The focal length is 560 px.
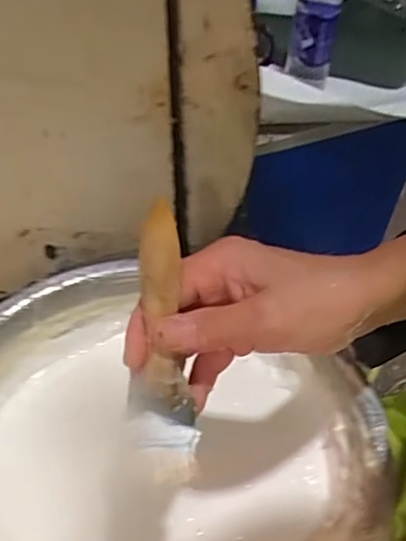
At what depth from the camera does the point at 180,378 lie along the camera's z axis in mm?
283

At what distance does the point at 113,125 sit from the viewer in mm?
437

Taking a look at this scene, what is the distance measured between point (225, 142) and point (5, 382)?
0.892 ft

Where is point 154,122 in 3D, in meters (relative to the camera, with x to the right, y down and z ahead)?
(-0.035, -0.110, 0.454)

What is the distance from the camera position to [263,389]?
0.464 meters

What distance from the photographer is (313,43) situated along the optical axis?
0.809 m

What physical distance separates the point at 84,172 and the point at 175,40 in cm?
12.1

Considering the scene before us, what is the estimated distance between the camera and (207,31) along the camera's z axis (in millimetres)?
418

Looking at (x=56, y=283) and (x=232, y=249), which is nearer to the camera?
(x=232, y=249)

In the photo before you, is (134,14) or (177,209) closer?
(134,14)

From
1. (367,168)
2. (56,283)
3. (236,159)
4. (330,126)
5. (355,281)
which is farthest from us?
(367,168)

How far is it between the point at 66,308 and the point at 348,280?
0.270m

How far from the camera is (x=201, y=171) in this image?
0.514 meters

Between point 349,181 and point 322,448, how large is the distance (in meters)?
0.662

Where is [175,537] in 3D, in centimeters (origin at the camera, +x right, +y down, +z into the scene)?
(-2.1, 19.8, 39.1)

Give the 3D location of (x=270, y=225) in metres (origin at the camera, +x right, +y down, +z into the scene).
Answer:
(0.123, -0.076, 1.016)

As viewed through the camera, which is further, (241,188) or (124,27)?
(241,188)

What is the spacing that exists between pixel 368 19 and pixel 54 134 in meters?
0.602

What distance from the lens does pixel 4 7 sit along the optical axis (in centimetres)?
41.7

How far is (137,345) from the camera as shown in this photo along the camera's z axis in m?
0.284

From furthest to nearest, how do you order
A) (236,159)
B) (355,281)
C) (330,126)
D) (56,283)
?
(330,126) > (236,159) > (56,283) > (355,281)

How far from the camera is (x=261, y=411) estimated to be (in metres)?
0.459

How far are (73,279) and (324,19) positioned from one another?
0.528 meters
